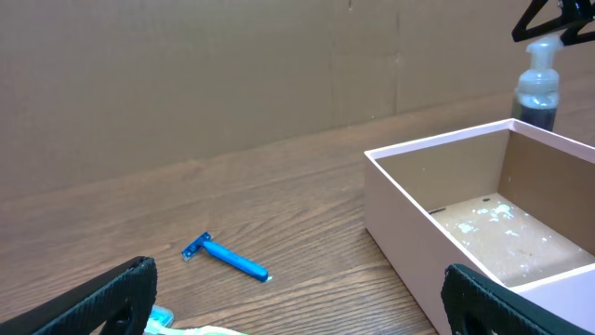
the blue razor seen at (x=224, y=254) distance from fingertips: 26.2 cm.
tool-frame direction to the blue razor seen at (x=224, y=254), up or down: Down.
